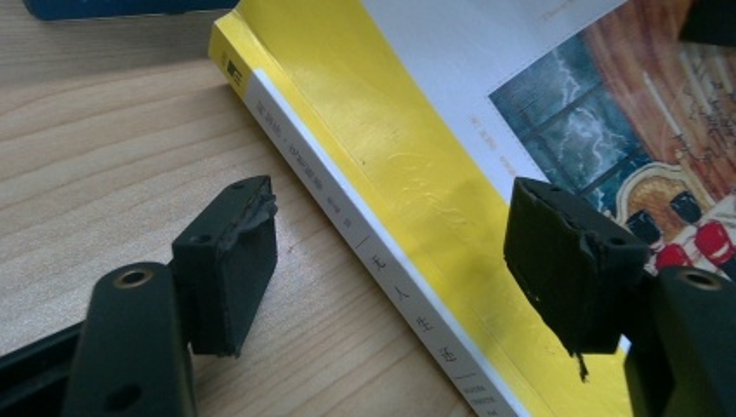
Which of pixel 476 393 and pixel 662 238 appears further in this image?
pixel 662 238

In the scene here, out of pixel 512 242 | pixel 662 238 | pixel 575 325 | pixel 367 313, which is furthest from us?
pixel 662 238

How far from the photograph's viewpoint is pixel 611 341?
0.070 m

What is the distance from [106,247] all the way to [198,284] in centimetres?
5.2

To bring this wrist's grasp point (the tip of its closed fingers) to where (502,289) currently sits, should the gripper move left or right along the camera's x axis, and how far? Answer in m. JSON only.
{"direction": "right", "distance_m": 0.029}

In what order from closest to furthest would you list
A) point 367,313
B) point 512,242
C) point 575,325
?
point 575,325 → point 512,242 → point 367,313

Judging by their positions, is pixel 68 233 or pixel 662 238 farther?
pixel 662 238

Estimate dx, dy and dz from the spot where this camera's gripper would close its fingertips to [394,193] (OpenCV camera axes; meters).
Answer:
(-0.001, -0.007, 0.007)

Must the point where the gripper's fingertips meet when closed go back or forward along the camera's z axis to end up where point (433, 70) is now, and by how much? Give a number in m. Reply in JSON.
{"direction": "forward", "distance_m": 0.019}

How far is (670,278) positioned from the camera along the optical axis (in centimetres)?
6.2

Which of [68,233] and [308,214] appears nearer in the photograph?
[68,233]

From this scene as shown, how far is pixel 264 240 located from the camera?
0.083 metres

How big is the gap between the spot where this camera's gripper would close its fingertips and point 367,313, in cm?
3.2

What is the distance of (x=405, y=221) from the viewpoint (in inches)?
4.57

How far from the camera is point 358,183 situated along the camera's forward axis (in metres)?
0.115

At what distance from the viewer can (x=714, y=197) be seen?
0.137 m

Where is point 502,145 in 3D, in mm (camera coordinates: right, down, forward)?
(48, -22, 133)

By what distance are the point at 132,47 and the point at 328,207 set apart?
0.294 ft

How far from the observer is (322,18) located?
0.124 meters

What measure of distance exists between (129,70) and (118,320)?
0.337 feet

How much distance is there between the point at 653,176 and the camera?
13.6 centimetres

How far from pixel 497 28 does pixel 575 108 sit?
40 millimetres

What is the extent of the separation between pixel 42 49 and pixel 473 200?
0.467 feet

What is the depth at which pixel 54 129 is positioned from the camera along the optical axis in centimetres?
10.6

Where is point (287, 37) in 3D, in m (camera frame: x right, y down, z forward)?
(-0.026, -0.056, 0.122)

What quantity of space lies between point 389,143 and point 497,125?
4.1cm

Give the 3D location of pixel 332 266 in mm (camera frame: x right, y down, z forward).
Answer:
(-11, 18, 119)
